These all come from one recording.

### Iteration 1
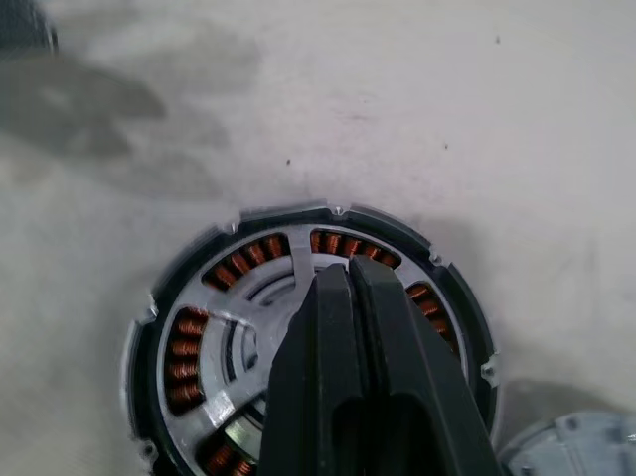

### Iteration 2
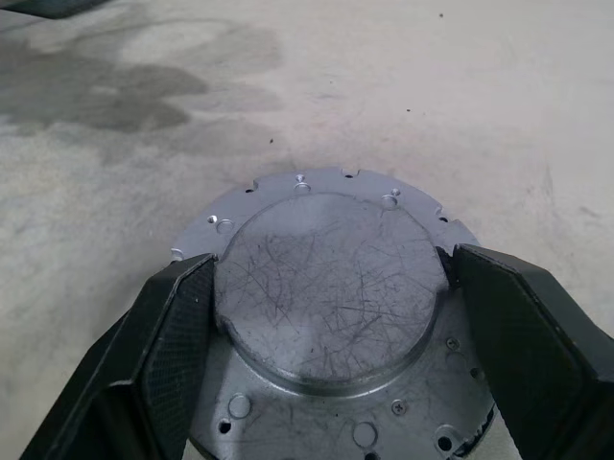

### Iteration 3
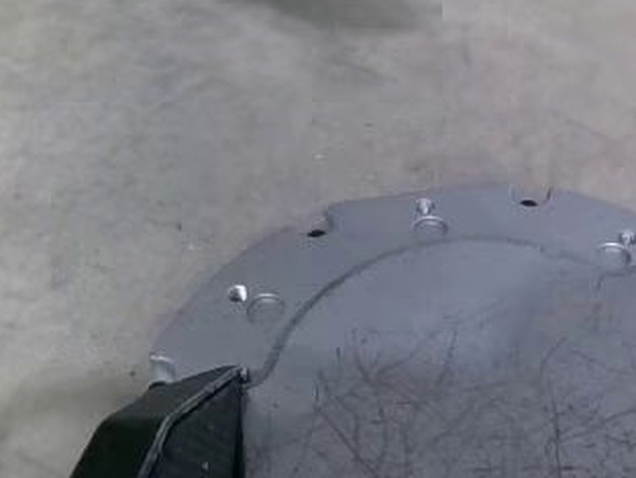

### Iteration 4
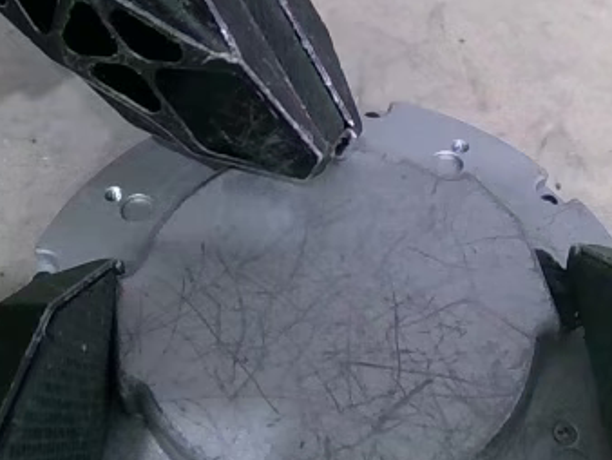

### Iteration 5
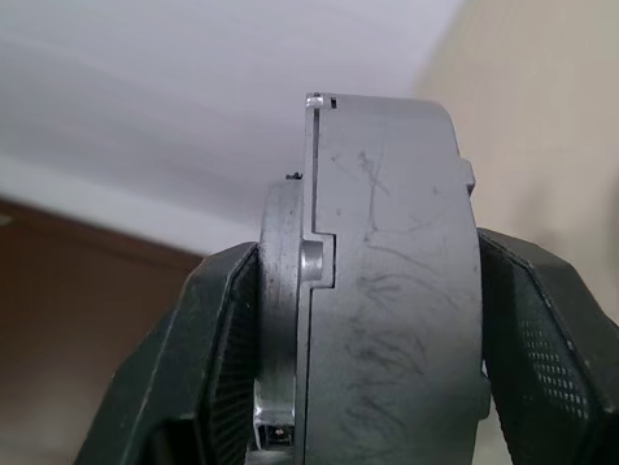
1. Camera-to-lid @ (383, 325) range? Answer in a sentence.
Relative to the camera, the lid @ (383, 325) sits at a depth of 7.8 centimetres.
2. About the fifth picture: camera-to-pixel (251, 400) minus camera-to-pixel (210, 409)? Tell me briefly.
The range offset of pixel (251, 400) beyond pixel (210, 409) is 2.3 centimetres.
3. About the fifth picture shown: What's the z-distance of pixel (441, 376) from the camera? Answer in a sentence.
The distance from the camera to pixel (441, 376) comes out to 7.8 centimetres.
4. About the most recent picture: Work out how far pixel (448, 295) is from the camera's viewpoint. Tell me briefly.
Pixel (448, 295) lies at roughly 8.0 centimetres from the camera.
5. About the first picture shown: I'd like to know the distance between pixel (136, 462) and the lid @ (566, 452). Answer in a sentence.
The actual distance between pixel (136, 462) and the lid @ (566, 452) is close to 11.3 centimetres.
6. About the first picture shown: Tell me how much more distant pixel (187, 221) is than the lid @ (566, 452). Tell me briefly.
Depth-wise, pixel (187, 221) exceeds the lid @ (566, 452) by 5.3 centimetres.
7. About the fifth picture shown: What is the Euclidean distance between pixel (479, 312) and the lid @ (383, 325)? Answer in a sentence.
Taking depth into account, pixel (479, 312) and the lid @ (383, 325) are 1.5 centimetres apart.
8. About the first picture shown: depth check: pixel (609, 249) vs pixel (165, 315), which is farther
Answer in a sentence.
Measured from the camera, the farther of pixel (609, 249) and pixel (165, 315) is pixel (609, 249).
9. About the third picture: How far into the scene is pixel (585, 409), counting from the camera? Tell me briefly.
Pixel (585, 409) appears at a camera distance of 9.2 centimetres.
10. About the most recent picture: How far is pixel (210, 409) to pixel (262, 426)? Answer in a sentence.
In the real scene, pixel (210, 409) and pixel (262, 426) are separated by 2.8 centimetres, point to point.
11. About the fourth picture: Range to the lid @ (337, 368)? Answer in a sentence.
The image puts the lid @ (337, 368) at a depth of 9.0 centimetres.
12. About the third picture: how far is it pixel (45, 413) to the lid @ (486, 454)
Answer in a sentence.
The real-world distance between pixel (45, 413) and the lid @ (486, 454) is approximately 8.3 centimetres.
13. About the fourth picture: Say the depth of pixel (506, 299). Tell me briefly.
In camera coordinates, pixel (506, 299) has a depth of 9.6 centimetres.
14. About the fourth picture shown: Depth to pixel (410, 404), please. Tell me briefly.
The z-distance from the camera to pixel (410, 404) is 8.7 centimetres.
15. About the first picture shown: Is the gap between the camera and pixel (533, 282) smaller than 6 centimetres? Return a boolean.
False
